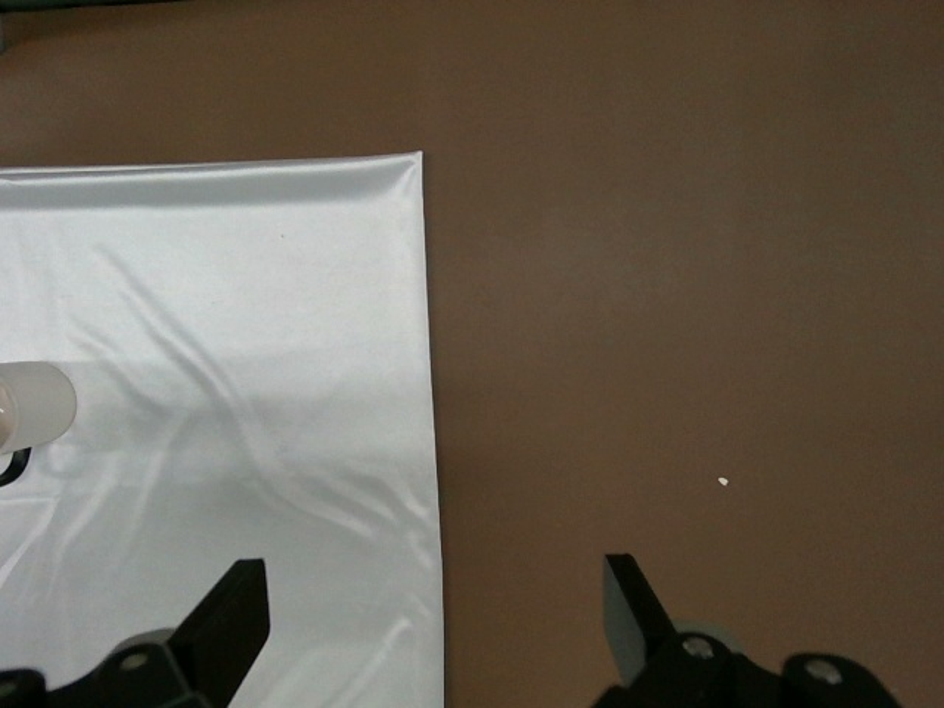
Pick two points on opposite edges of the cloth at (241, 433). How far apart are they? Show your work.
True size ≈ 39.8 cm
Opposite edges: (62, 437), (432, 429)
Size in the image = √((432 - 62)² + (437 - 429)²) = 370 px
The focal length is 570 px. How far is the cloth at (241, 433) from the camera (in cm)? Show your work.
Distance = focal length × true size / size in the image = 570 × 39.8 / 370 = 61.3 cm
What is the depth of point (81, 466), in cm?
60.7
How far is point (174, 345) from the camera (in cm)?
59.8
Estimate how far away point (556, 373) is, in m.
0.596
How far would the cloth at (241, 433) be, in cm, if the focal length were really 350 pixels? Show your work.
Distance = focal length × true size / size in the image = 350 × 39.8 / 370 = 37.6 cm
